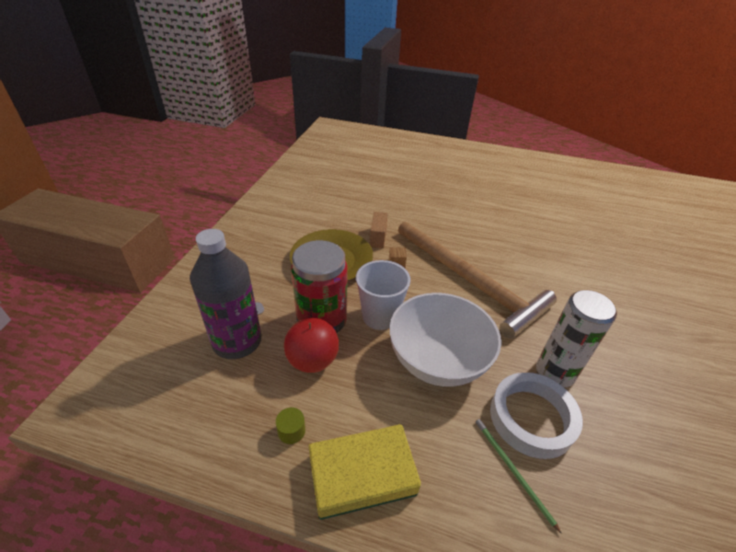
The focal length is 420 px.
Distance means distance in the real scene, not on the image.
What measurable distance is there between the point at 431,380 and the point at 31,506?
1254 mm

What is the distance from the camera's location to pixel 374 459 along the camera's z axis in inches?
17.80

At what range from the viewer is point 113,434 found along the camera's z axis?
491 mm

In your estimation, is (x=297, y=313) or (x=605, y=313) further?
(x=297, y=313)

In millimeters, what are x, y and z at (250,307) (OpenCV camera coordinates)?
(-149, 40, 541)

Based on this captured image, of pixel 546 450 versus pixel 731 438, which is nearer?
pixel 546 450

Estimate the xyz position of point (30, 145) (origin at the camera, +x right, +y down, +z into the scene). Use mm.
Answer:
(-1540, -594, 1940)

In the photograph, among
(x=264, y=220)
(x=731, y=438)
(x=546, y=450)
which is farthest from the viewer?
(x=264, y=220)

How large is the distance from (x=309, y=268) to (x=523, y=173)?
0.679 meters

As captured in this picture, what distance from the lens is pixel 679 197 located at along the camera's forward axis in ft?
3.088

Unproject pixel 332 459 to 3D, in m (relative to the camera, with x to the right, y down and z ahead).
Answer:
(-0.038, 0.195, 0.450)

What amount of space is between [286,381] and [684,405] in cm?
51.5

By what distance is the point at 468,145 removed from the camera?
43.03 inches

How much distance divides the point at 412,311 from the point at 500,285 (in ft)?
0.533

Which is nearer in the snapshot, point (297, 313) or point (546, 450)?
point (546, 450)

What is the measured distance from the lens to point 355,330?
620 mm

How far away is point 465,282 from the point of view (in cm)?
70.6

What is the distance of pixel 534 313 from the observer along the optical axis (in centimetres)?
62.9

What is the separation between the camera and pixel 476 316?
0.590 meters

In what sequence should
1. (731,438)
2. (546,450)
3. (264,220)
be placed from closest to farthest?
(546,450), (731,438), (264,220)

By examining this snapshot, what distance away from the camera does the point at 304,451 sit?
485 mm

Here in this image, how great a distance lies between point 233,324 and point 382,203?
44.8 cm

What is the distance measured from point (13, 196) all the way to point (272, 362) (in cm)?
204.4
